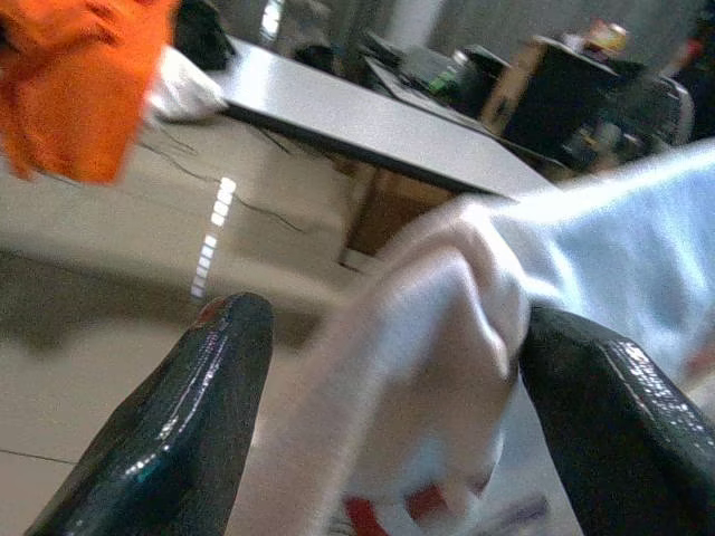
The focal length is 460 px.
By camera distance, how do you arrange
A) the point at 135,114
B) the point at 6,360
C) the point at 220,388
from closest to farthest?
the point at 220,388, the point at 135,114, the point at 6,360

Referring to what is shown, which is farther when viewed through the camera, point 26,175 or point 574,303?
point 26,175

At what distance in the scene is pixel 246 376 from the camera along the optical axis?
3.13 inches

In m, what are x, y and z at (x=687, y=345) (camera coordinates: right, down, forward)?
(0.097, 0.022, 0.133)

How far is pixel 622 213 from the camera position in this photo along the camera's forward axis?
0.359 ft

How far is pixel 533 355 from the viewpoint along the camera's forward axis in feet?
0.285

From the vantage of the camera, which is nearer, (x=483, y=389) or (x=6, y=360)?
(x=483, y=389)

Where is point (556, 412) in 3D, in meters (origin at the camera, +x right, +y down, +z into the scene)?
(0.037, 0.027, 0.084)

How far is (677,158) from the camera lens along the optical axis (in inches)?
4.65

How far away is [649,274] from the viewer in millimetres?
117

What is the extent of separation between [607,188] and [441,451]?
0.245 ft

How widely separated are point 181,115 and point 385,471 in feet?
2.317

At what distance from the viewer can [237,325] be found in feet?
0.263

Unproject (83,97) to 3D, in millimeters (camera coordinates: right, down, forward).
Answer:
(-378, -234, 610)

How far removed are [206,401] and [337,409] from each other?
1.24 inches

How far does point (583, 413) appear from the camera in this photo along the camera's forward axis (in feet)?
0.250

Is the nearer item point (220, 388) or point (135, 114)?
point (220, 388)

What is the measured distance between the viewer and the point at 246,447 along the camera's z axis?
81mm

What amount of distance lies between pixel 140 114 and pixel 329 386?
0.679 metres

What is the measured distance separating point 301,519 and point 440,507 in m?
0.039

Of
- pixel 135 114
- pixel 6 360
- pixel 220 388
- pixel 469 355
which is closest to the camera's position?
pixel 220 388

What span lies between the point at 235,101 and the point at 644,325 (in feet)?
2.327

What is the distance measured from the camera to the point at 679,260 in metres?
0.119
